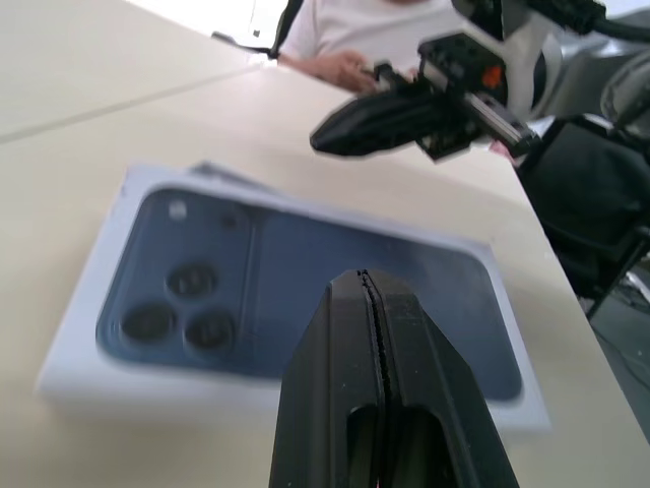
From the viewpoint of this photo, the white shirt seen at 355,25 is 860 mm away.
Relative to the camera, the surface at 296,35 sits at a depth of 925 mm.
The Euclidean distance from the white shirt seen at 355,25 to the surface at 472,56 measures 768 mm.
